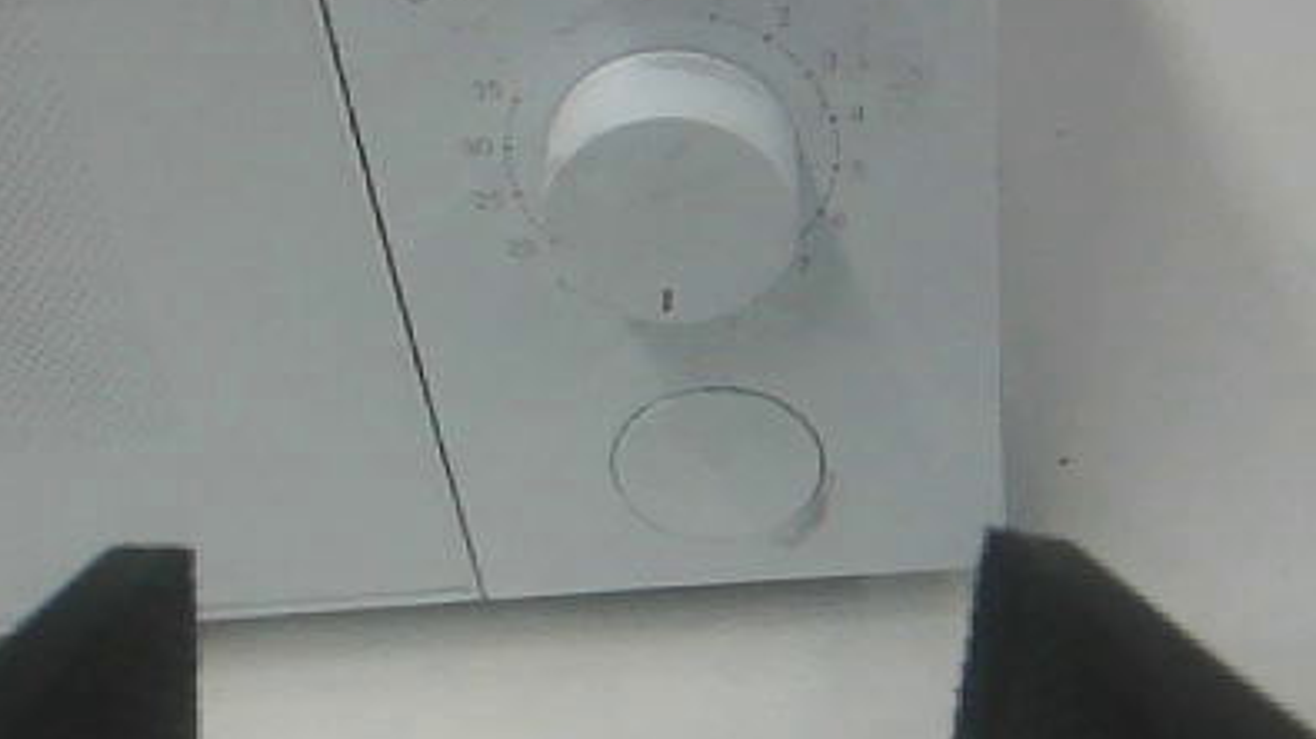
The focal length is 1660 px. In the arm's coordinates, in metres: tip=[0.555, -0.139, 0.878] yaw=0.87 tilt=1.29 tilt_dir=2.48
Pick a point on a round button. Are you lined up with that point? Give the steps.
Round button: at (714, 467)
Where the gripper would land, going straight down: below the picture
Gap right in the picture: about 0.013 m
Gap up in the picture: about 0.123 m
Picture right, in the arm's axes = (cos(yaw), sin(yaw)) = (cos(0.87), sin(0.87)) = (0.645, 0.764)
Picture up, in the arm's axes = (-sin(yaw), cos(yaw)) = (-0.764, 0.645)
Move = gap right * picture right + gap up * picture up = 0.013 * (0.645, 0.764) + 0.123 * (-0.764, 0.645) = (-0.086, 0.089) m
Target = tip + move = (0.555, -0.139) + (-0.086, 0.089) = (0.469, -0.050) m
Distance to move = sqrt((-0.086)^2 + 0.089^2) = 0.124 m
Lined up (within 0.02 m)? 0.124 >= 0.02, so no
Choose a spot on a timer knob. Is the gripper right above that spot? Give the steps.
Timer knob: at (667, 181)
Where the gripper would land, going straight down: below the picture
Gap right in the picture: about 0.010 m
Gap up in the picture: about 0.109 m
Picture right, in the arm's axes = (cos(yaw), sin(yaw)) = (cos(0.87), sin(0.87)) = (0.645, 0.764)
Picture up, in the arm's axes = (-sin(yaw), cos(yaw)) = (-0.764, 0.645)
Move = gap right * picture right + gap up * picture up = 0.010 * (0.645, 0.764) + 0.109 * (-0.764, 0.645) = (-0.077, 0.078) m
Target = tip + move = (0.555, -0.139) + (-0.077, 0.078) = (0.478, -0.061) m
Distance to move = sqrt((-0.077)^2 + 0.078^2) = 0.110 m
Lined up (within 0.02 m)? 0.110 >= 0.02, so no
